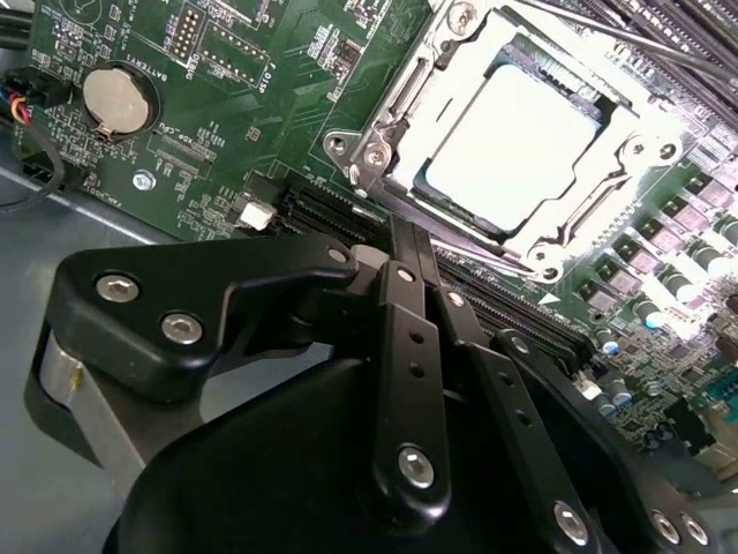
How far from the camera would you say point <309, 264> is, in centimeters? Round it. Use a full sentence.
Point <309, 264> appears at a camera distance of 10 cm.
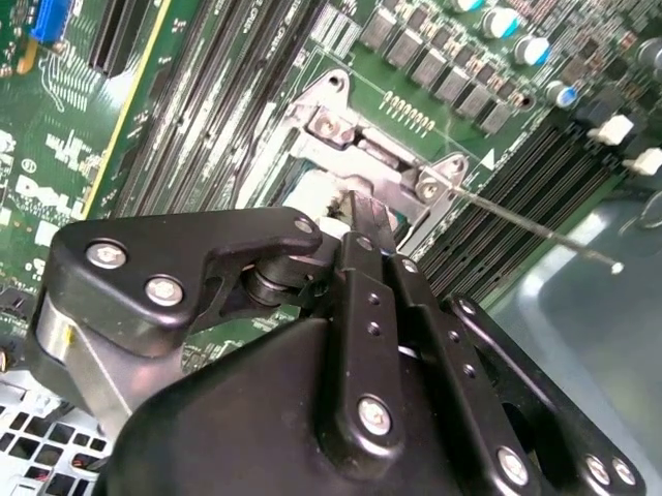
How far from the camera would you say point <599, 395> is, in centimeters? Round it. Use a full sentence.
Point <599, 395> appears at a camera distance of 14 cm.
